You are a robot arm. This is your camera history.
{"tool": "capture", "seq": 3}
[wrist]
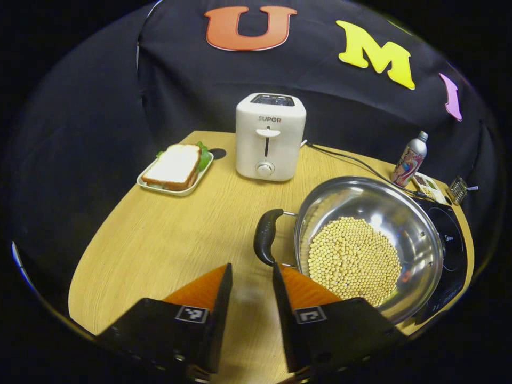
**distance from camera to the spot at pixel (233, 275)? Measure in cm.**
18.9cm.

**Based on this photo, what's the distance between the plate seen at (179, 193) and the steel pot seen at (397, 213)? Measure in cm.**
39.3cm.

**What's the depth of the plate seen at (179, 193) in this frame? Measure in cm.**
26.8cm.

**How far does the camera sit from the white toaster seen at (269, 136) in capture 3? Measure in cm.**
24.3cm.

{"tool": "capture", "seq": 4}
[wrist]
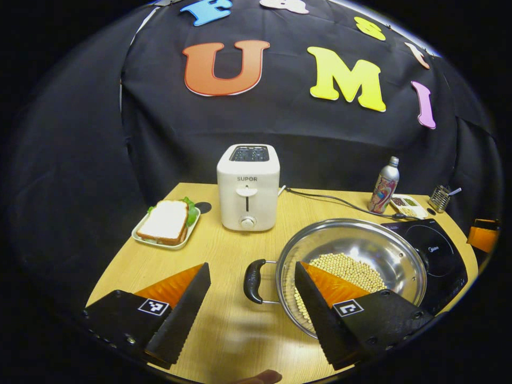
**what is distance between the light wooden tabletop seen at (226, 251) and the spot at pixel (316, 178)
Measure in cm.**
50.4cm.

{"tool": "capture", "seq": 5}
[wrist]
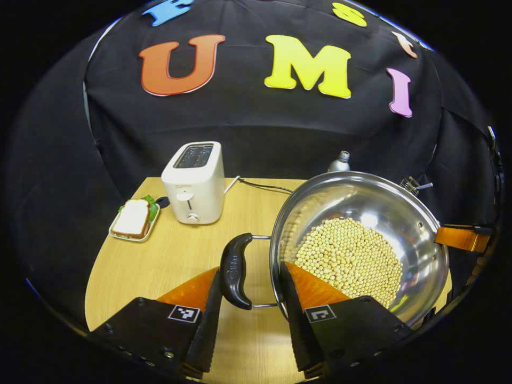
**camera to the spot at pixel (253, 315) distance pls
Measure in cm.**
23.4cm.

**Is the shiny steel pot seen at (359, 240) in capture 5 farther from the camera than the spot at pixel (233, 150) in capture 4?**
No.

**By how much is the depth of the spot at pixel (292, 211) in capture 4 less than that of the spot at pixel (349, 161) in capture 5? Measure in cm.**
30.0cm.

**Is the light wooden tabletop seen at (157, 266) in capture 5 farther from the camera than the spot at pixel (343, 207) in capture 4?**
No.

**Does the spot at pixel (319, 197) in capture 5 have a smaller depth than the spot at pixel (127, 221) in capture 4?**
Yes.

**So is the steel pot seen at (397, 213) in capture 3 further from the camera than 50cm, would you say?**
No.

